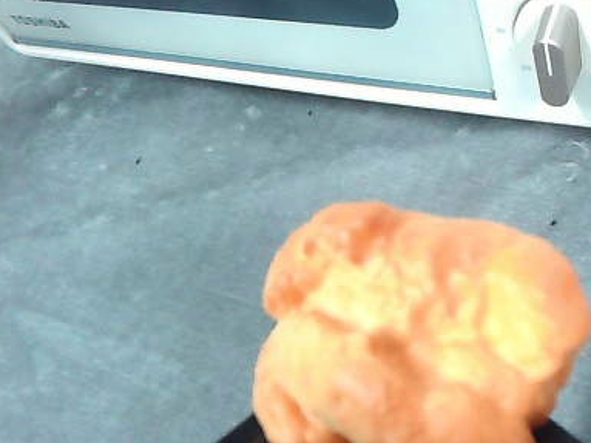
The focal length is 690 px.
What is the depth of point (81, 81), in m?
0.426
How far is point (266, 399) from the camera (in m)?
0.103
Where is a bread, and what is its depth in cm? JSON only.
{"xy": [420, 349], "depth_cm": 9.5}
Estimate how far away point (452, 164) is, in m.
0.326
